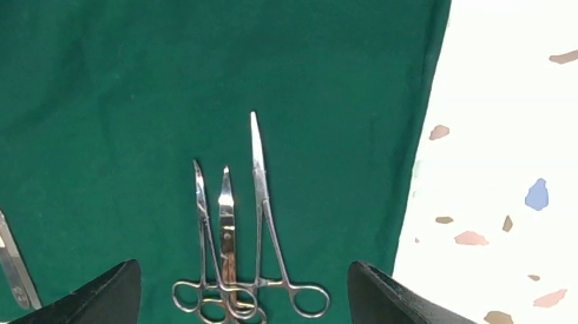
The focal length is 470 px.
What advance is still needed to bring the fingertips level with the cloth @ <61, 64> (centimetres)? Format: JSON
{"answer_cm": 14.8}
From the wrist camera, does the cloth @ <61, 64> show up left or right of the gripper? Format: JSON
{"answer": "left"}
